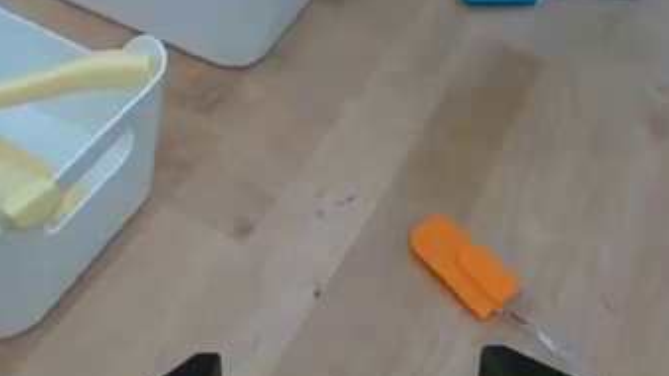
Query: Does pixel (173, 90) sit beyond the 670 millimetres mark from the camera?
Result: Nope.
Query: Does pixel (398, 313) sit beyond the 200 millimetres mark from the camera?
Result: Yep.
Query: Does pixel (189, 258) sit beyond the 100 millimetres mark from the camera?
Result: Yep.
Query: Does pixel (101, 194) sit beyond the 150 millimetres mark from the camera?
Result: Yep.
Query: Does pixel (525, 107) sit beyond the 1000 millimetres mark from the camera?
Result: Nope.
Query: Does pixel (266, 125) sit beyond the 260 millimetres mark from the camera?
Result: Yep.
